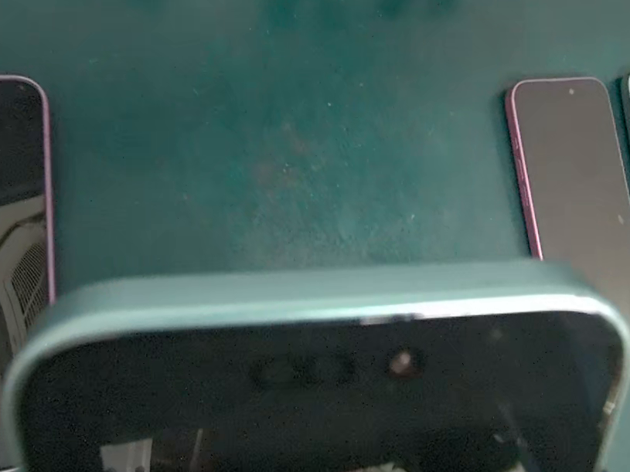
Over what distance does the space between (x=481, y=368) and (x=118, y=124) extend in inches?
8.52

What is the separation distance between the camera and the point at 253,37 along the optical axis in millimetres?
258

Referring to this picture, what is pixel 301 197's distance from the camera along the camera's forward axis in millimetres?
261

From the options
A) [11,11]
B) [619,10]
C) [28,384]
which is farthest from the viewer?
[619,10]

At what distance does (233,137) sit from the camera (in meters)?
0.253

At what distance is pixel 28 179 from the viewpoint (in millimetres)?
220

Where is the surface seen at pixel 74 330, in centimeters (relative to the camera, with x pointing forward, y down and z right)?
(5.4, 0.8, -2.4)

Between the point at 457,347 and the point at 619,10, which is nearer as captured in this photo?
the point at 457,347

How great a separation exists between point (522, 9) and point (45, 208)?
289 millimetres

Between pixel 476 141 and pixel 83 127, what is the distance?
0.682 feet

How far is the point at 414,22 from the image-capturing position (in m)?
0.288

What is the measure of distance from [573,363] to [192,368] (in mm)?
43

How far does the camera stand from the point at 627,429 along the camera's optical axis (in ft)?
1.019

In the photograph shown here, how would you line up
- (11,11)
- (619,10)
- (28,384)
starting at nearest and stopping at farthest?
(28,384) → (11,11) → (619,10)

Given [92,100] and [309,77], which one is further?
[309,77]

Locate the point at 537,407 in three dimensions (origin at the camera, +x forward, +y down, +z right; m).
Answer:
(0.065, 0.018, 0.026)

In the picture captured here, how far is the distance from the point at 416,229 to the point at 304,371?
22.8 cm

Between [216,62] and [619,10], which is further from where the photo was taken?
[619,10]

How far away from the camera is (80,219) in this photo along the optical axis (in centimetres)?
23.1

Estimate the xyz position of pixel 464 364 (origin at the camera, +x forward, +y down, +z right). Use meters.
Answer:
(0.061, 0.013, 0.017)

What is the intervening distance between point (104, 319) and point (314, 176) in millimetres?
215

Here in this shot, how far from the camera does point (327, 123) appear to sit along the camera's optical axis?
268 mm

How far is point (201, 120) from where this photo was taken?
248mm
